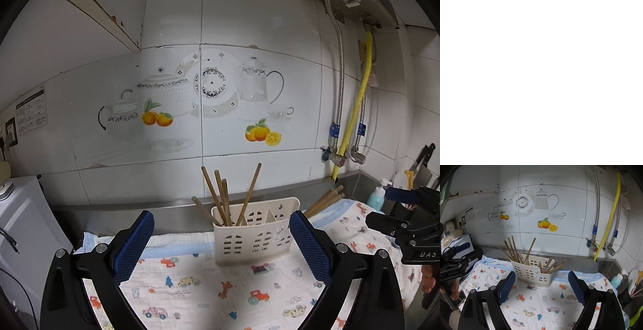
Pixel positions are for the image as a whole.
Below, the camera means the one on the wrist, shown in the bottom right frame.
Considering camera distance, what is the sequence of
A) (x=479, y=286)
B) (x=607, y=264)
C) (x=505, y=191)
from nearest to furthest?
(x=505, y=191) → (x=479, y=286) → (x=607, y=264)

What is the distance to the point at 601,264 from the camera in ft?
1.280

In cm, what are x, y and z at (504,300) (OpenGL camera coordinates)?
(-4.3, -5.8, -7.1)

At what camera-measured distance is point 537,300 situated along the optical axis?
312 mm

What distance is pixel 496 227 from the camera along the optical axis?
0.417 m

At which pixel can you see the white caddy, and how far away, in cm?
(531, 273), 33.4 cm

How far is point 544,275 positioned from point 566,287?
0.149 m

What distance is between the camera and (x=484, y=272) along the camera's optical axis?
0.427m

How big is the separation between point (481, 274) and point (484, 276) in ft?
0.129

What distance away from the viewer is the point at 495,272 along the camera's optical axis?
43.9 centimetres

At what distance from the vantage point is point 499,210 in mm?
354

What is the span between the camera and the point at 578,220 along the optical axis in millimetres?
322

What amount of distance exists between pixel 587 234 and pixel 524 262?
0.349 metres

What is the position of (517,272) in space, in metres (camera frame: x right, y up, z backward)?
(-0.121, -0.110, -0.378)

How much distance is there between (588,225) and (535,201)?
28.4 centimetres

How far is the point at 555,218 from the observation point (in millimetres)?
340

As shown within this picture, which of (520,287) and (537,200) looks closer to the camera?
(537,200)
